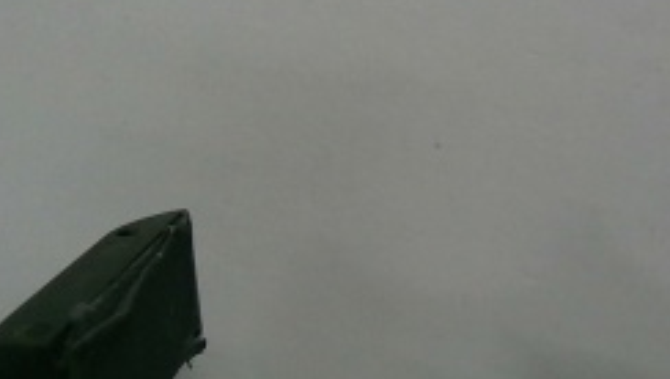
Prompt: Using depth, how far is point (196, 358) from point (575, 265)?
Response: 8cm

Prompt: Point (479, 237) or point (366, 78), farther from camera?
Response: point (366, 78)

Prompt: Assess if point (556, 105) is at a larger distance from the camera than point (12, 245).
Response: yes

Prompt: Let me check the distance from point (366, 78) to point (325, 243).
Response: 5cm

